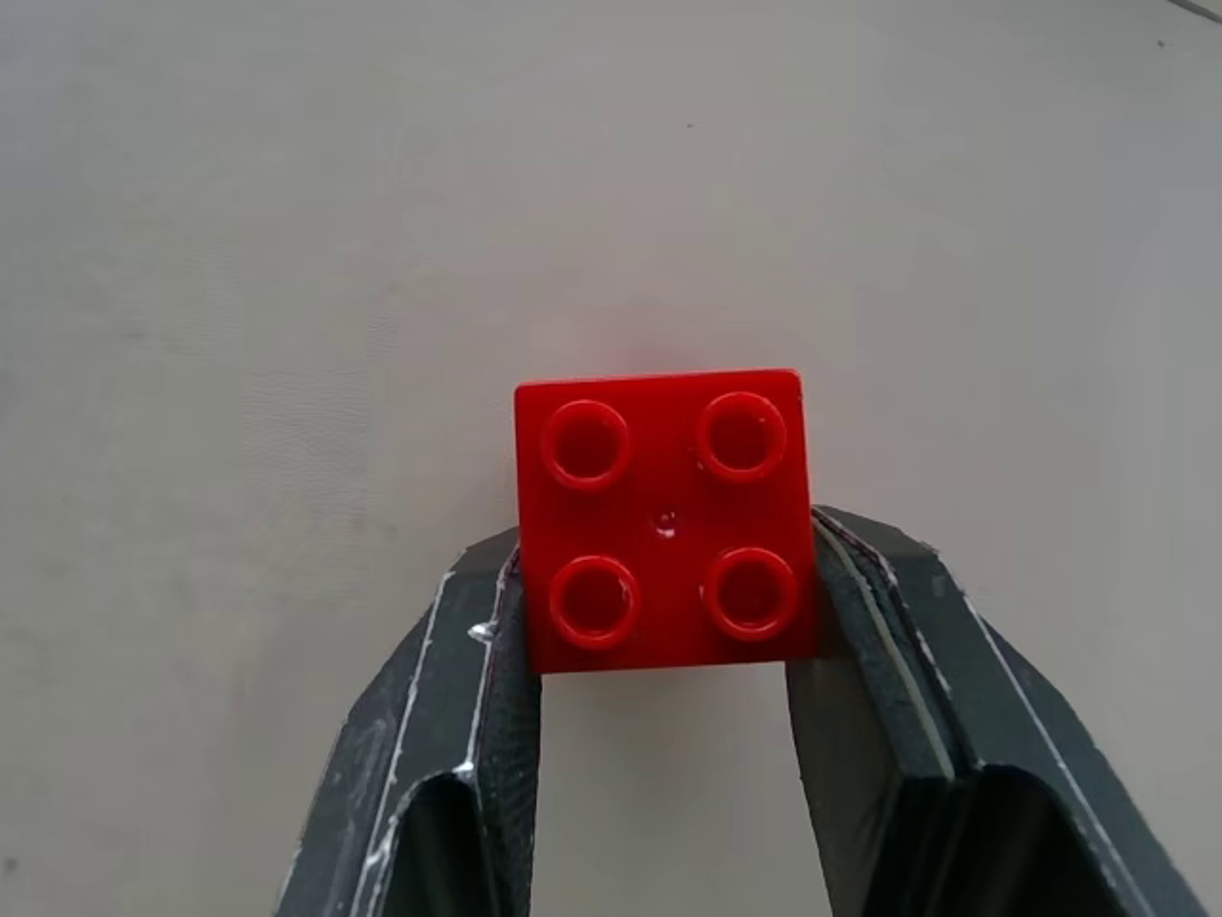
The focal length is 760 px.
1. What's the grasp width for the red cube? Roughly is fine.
3 cm.
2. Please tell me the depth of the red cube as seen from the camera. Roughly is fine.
8 cm.
